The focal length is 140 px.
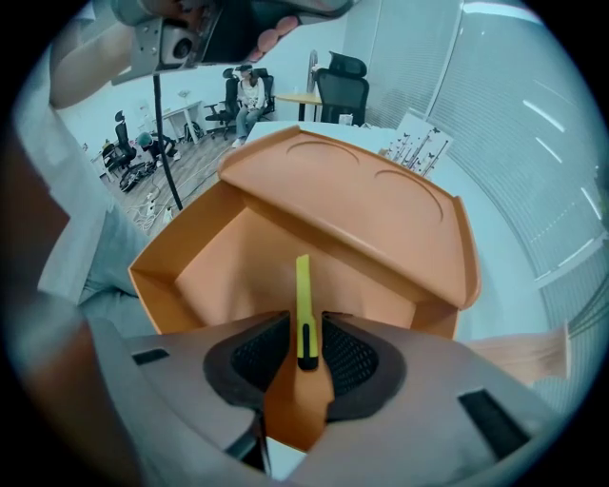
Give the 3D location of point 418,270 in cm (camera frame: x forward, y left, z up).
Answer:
(8.5, -8.0, -2.1)

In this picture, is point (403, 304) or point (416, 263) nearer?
point (416, 263)

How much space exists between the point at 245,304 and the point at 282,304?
0.115 feet

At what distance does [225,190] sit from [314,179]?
0.301ft

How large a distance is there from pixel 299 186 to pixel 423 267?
0.117 metres

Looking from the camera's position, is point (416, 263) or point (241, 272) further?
point (241, 272)

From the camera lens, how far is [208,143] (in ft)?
7.077

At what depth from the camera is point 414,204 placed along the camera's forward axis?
4.62 inches

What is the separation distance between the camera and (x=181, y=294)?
118 mm

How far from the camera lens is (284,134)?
15.8 cm

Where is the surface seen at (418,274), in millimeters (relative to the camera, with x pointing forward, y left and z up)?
(84, -80, -24)

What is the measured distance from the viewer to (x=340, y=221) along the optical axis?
10.2cm

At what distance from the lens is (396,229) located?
0.101 m

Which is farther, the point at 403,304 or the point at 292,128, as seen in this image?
the point at 292,128

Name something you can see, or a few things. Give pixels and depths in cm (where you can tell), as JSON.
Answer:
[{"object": "lid", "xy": [362, 200], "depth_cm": 11.5}, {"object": "yellow utility knife", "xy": [303, 309]}]

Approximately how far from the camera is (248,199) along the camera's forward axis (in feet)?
0.506

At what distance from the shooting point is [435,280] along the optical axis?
8.0 cm

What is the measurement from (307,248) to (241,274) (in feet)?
0.241
